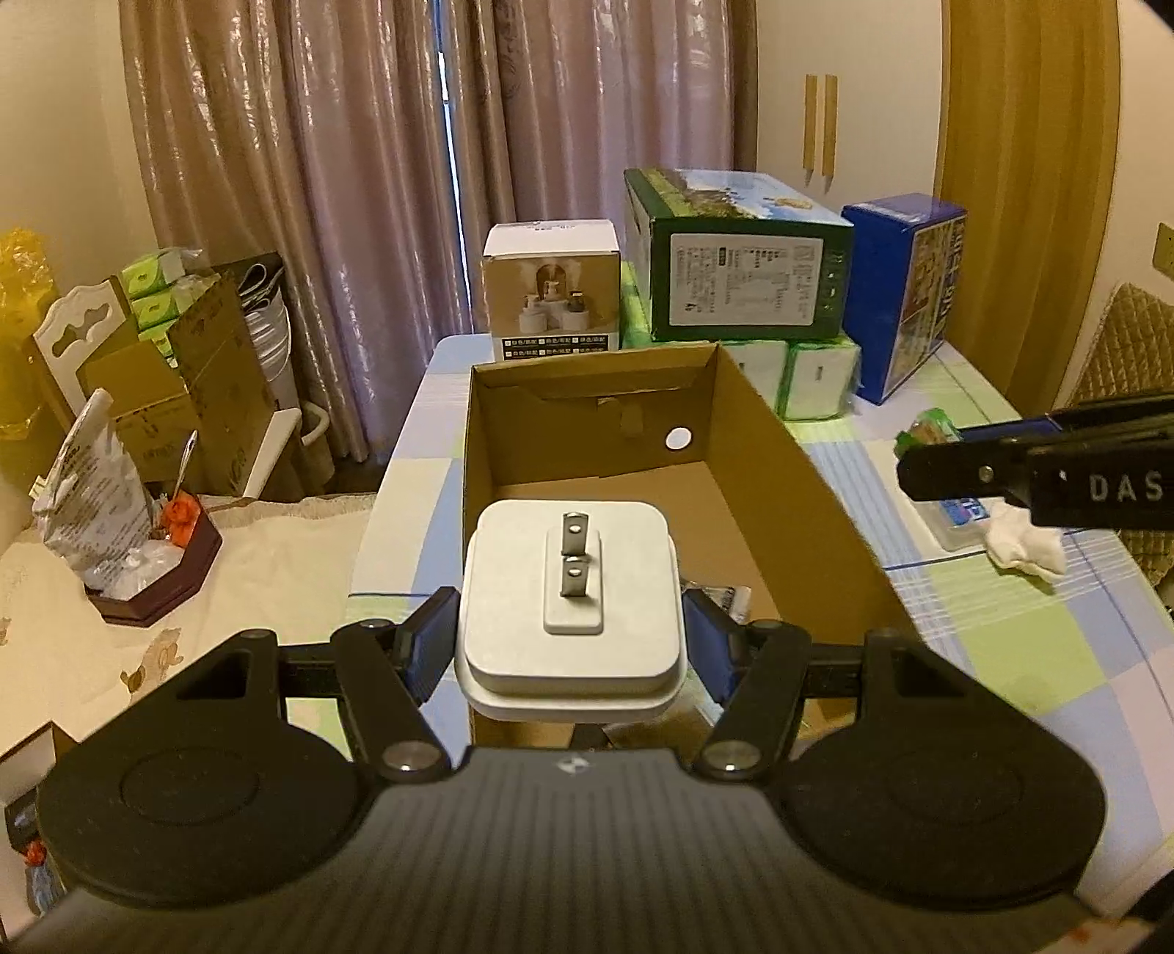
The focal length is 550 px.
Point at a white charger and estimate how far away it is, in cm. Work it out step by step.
Pixel: (572, 624)
Endpoints: (460, 609), (681, 613)
Span in pixels = sqrt((681 - 460)^2 + (613 - 609)^2) = 221 px
Physical span ≈ 5.5 cm
Distance = focal length * physical span / span in pixels = 550 * 5.5 / 221 = 13.7 cm
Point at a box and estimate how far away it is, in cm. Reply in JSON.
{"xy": [907, 256], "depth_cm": 47.0}
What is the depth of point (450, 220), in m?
1.370
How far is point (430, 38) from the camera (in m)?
1.036
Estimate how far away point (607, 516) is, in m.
0.152
